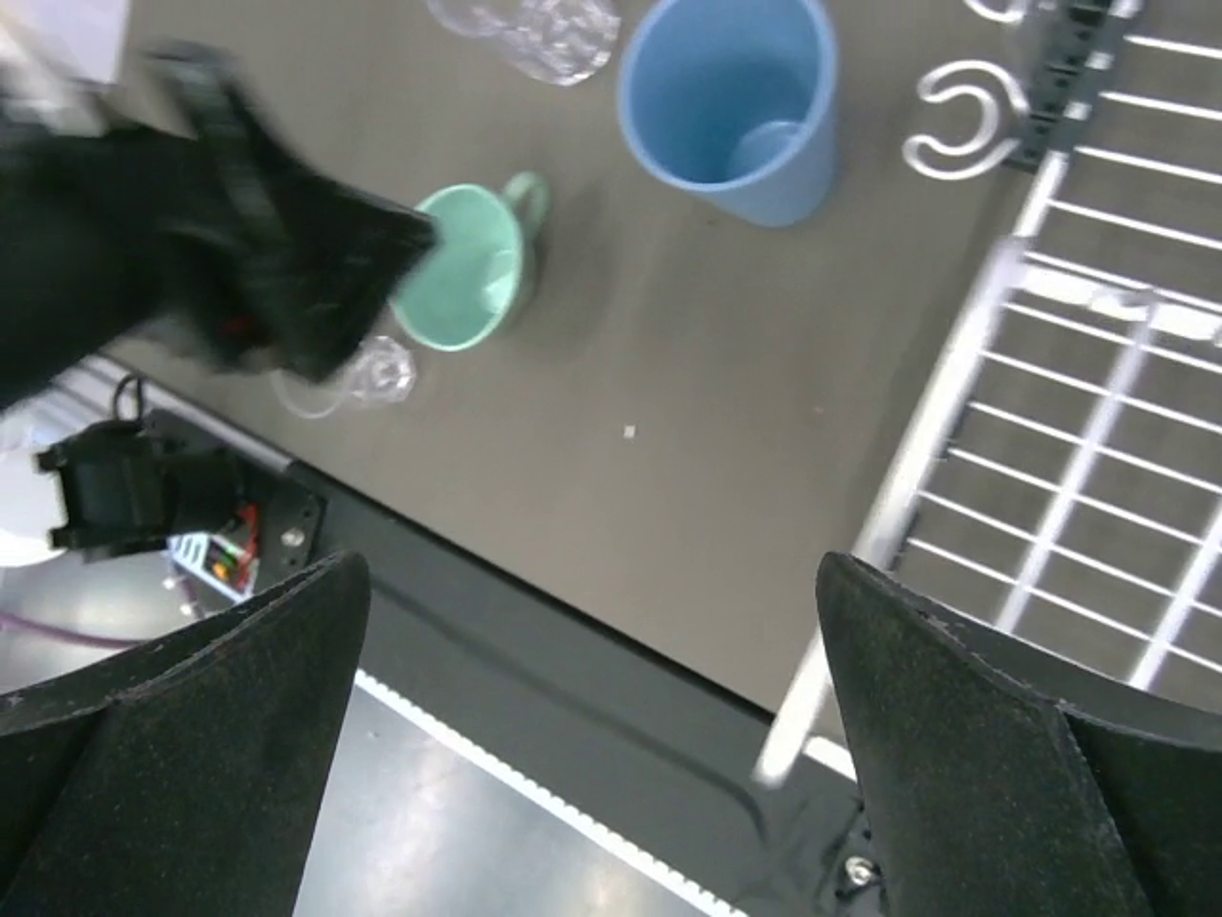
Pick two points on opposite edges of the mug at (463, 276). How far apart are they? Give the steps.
True size ≈ 9.6 cm
Endpoints: (445, 350), (487, 187)
Apparent size = √((487 − 445)² + (350 − 187)²) = 168 px
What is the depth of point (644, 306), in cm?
45.1
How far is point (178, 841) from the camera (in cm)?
8.2
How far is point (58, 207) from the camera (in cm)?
19.5
